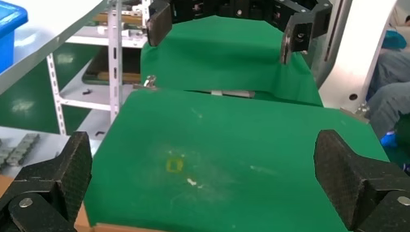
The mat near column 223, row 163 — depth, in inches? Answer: 27.7 in or so.
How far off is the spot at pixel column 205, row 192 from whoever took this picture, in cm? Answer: Maybe 63.3 cm.
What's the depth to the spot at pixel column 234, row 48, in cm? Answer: Its depth is about 131.9 cm.
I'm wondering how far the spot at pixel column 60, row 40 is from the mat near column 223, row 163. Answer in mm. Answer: They're about 381 mm apart.
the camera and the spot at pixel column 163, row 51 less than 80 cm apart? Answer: no
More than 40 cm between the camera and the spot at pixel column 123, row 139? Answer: yes
